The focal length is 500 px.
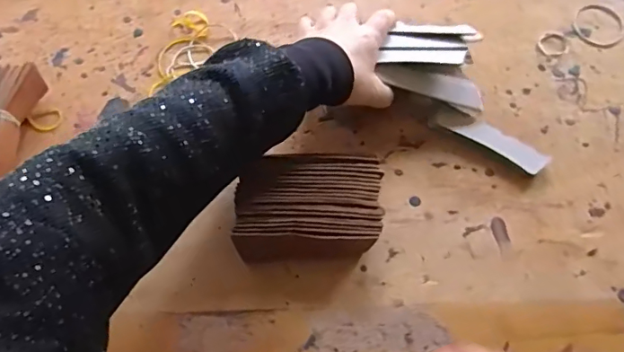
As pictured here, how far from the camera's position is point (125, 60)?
52.4 centimetres

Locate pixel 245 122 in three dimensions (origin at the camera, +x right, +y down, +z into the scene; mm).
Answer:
(-47, -37, 352)

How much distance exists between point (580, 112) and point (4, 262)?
20.06 inches

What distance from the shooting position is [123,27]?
540 mm

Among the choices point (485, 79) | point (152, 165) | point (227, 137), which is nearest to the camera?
point (152, 165)

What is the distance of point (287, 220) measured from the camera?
0.430 metres

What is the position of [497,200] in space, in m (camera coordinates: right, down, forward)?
(0.169, 0.023, 0.471)

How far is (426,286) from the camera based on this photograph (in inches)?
17.18

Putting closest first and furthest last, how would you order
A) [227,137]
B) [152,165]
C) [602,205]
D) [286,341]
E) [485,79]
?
[152,165] → [227,137] → [286,341] → [602,205] → [485,79]

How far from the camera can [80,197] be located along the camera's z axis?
10.86 inches

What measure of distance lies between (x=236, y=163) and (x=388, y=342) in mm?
192

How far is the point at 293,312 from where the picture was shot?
422mm

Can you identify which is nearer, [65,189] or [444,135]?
[65,189]

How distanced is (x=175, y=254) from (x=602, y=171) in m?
0.402

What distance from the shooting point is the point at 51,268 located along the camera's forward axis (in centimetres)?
24.5

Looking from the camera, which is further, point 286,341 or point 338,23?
point 338,23

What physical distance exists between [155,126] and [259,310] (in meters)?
0.190

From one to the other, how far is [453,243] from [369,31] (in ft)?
0.675

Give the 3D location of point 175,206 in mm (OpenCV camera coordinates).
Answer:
(-94, 21, 340)

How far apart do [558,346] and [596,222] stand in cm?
12.1

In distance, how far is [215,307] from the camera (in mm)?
422

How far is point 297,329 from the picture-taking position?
418 millimetres

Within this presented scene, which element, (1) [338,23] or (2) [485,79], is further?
(2) [485,79]
